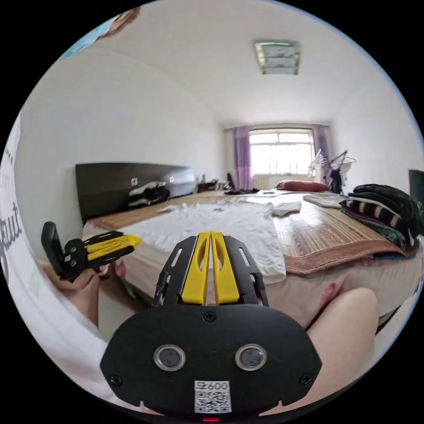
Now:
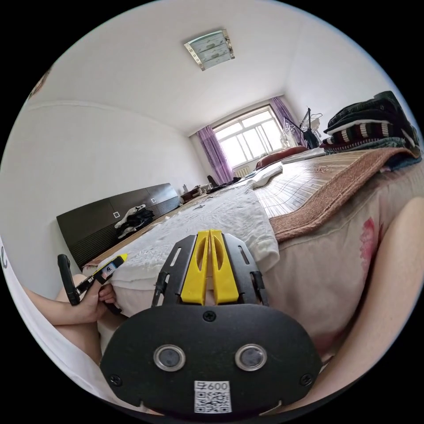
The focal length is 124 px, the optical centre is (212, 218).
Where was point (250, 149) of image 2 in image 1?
[277, 164]
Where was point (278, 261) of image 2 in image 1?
[280, 284]
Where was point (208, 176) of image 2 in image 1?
[228, 173]
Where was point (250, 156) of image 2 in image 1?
[274, 170]
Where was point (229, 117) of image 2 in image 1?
[269, 126]
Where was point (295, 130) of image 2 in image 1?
[325, 164]
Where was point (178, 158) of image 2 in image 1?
[207, 146]
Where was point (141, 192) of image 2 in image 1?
[163, 168]
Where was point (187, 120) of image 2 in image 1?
[228, 114]
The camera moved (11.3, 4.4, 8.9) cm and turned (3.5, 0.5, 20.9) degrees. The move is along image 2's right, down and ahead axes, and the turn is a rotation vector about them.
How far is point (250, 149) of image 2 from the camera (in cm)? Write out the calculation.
Same point in image 1: (277, 164)
Lens distortion: too large to triangulate
Depth ≈ 386.8 cm
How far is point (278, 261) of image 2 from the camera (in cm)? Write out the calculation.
Same point in image 1: (280, 284)
Lens distortion: too large to triangulate
Depth ≈ 13.1 cm
